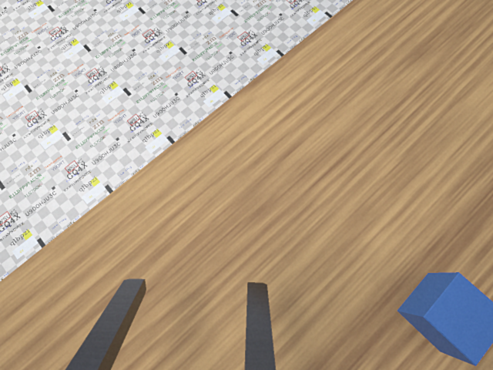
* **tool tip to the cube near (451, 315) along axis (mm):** 26
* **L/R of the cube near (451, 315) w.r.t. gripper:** right
